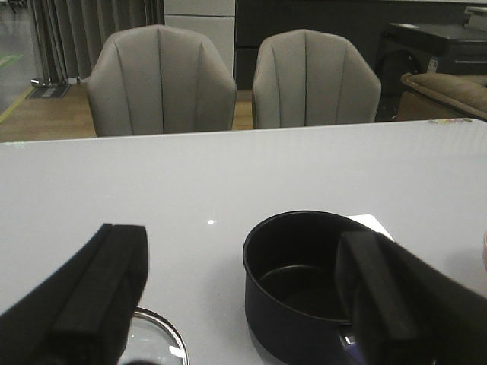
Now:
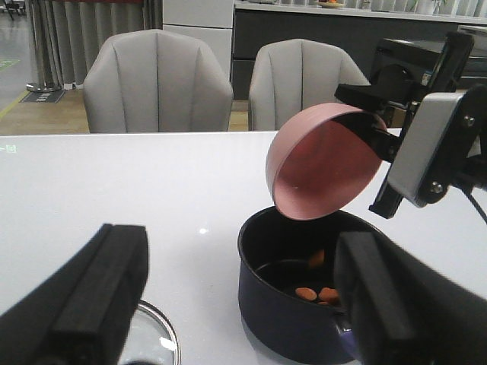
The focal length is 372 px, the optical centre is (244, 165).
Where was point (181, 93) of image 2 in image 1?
[184, 89]
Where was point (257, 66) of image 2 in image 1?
[260, 60]
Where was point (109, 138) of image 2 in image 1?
[114, 140]
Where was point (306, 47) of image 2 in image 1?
[309, 38]
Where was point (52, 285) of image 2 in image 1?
on the gripper
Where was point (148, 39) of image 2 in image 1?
[149, 35]
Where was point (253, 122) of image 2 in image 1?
[257, 118]
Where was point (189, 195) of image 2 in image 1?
[194, 198]
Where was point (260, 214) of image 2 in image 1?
[264, 223]
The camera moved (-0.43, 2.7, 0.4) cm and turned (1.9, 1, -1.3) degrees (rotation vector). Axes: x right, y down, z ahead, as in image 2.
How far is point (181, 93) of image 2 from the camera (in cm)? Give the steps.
Match in image 1: (184, 89)
Lens distortion: small
Corrected for the turn = (184, 89) rotated by (-1.9, -1, 1.3) degrees = (179, 100)
Shift in y = 100 - 93 = 7 px, too small to triangulate
Estimated depth ≈ 131.2 cm
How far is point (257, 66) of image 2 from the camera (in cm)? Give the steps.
Match in image 1: (260, 60)
Lens distortion: small
Corrected for the turn = (260, 60) rotated by (-1.9, -1, 1.3) degrees = (256, 74)
Shift in y = 74 - 66 = 8 px, too small to triangulate
Estimated depth ≈ 131.1 cm
